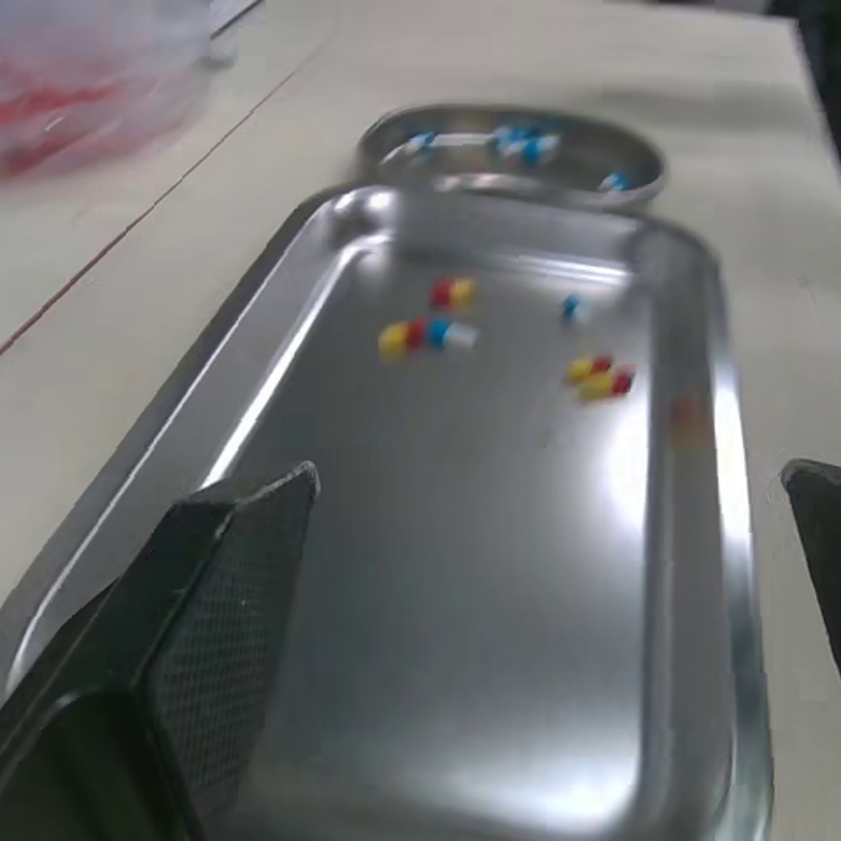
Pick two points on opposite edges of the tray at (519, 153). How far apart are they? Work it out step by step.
Actual size: about 17.9 cm
Edge pixels: (364, 135), (665, 170)
Size in pixels = sqrt((665 - 364)^2 + (170 - 135)^2) = 303 px
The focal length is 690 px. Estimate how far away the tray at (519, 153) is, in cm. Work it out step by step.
Distance = focal length * actual size / size in pixels = 690 * 17.9 / 303 = 40.8 cm
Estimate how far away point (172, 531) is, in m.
0.070
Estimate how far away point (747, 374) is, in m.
0.297
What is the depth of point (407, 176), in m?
0.403
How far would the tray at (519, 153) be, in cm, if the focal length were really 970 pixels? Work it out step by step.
Distance = focal length * actual size / size in pixels = 970 * 17.9 / 303 = 57.3 cm
